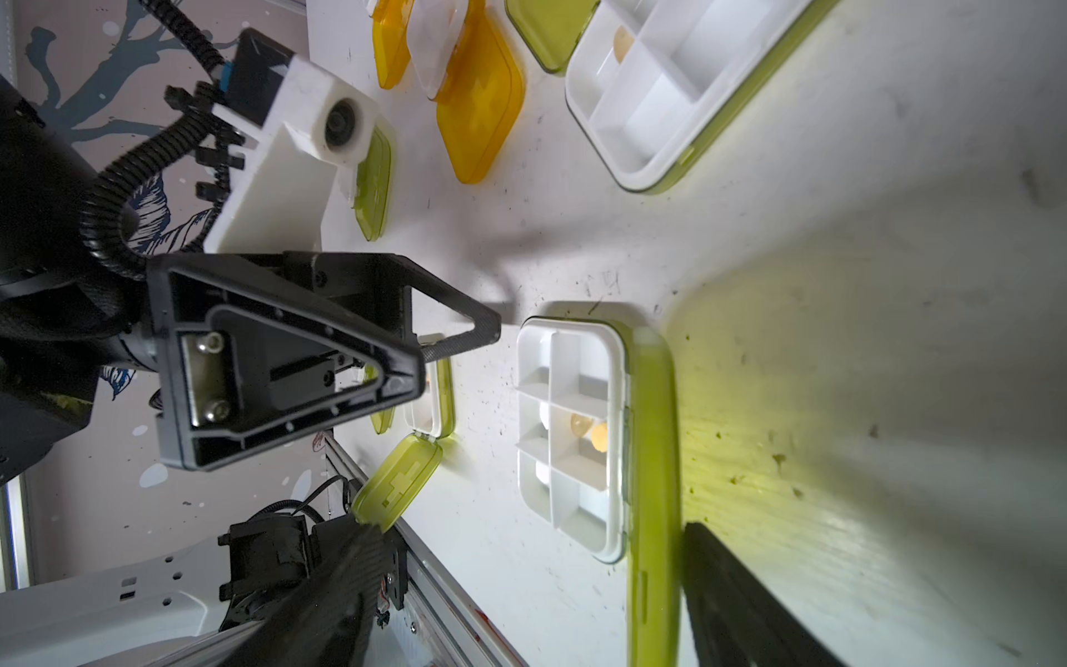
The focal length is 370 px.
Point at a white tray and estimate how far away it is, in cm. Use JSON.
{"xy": [572, 355], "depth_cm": 17.3}
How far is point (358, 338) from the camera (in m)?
0.124
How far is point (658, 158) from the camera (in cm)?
12.5
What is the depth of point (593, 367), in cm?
17.1
